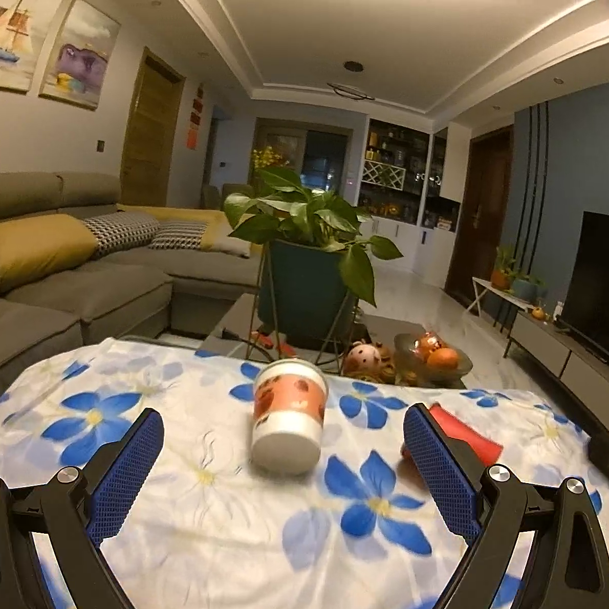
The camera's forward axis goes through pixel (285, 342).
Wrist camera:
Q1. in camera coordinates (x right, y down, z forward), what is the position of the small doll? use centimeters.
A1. (16.3, 5.8, 61.8)

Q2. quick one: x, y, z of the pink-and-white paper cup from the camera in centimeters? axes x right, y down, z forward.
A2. (0.3, 6.6, 22.6)

